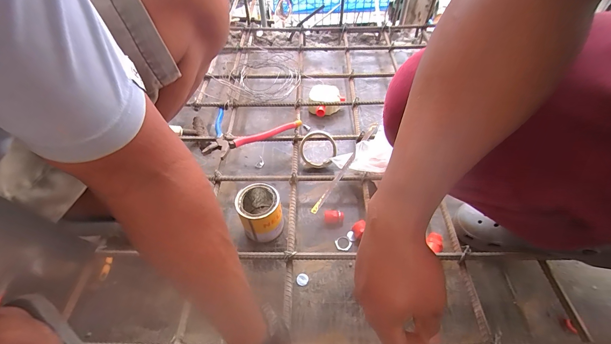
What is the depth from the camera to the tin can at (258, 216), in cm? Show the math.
Edge pixels: (258, 182), (258, 242)
Real size across the line of sight ≈ 12.0 cm
Size in pixels = 242 − 182 = 60 px
Focal length ≈ 280 px
Distance = focal length × real size ÷ size in pixels = 280 × 12.0 ÷ 60 = 56.0 cm
